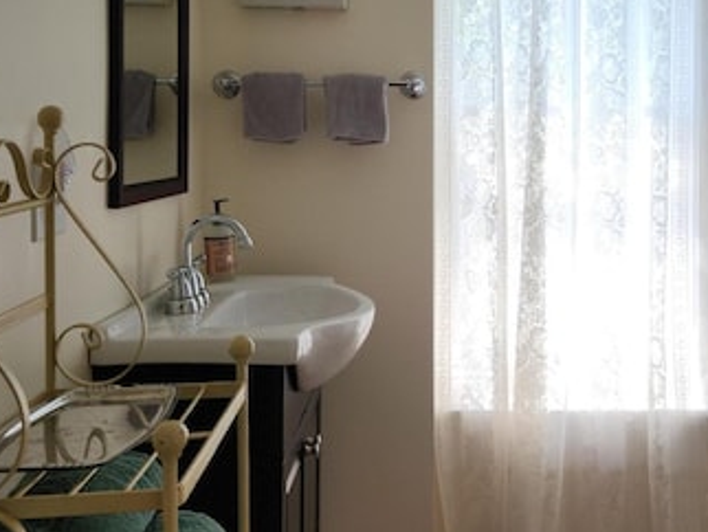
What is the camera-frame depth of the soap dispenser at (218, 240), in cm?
227.0
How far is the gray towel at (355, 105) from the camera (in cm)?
237.7
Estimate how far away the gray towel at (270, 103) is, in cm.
237.7
